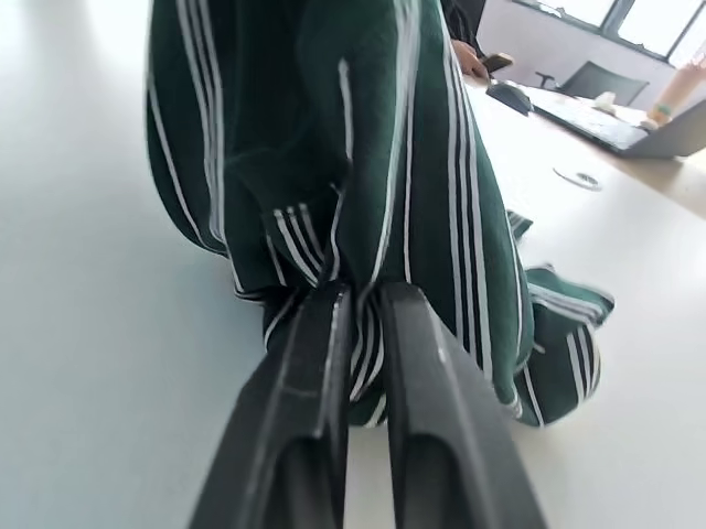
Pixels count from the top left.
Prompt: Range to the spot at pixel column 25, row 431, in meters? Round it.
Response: 0.10 meters.

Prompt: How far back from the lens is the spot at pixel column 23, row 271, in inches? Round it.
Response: 6 inches.

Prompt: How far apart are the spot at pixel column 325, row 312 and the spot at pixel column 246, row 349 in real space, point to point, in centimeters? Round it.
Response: 8 centimeters.

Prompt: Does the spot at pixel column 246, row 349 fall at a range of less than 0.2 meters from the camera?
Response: Yes.

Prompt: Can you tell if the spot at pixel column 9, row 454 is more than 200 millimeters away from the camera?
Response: No.

